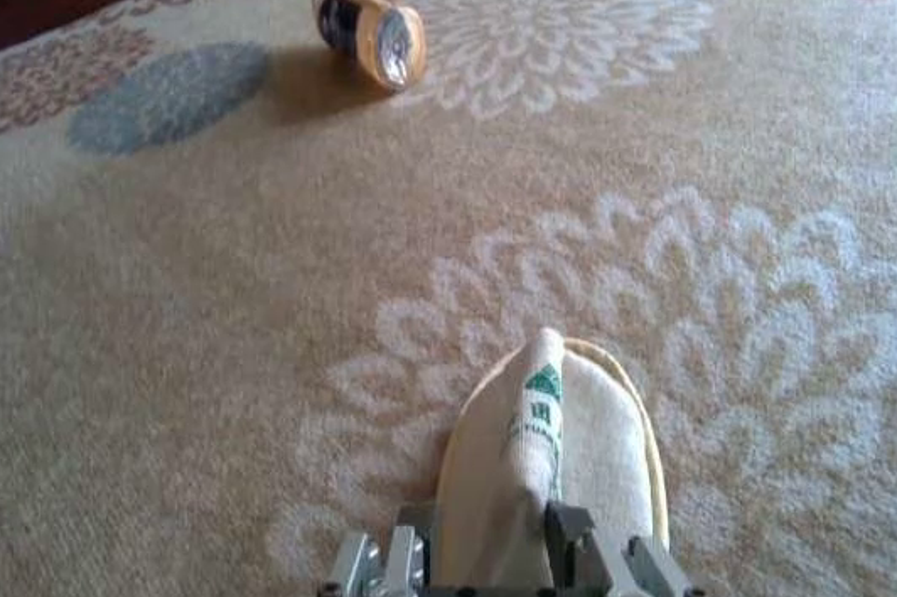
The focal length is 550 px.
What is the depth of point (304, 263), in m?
0.41
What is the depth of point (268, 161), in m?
0.52
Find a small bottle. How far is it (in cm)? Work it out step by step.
Position in the image: (370, 29)
Edge pixels: (351, 55), (391, 3)
Span in pixels = √((391 - 351)² + (55 - 3)²) = 66 px
Real span ≈ 6.6 cm
Depth = focal length × real span / span in pixels = 550 × 6.6 / 66 = 55.0 cm
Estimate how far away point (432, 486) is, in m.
0.28
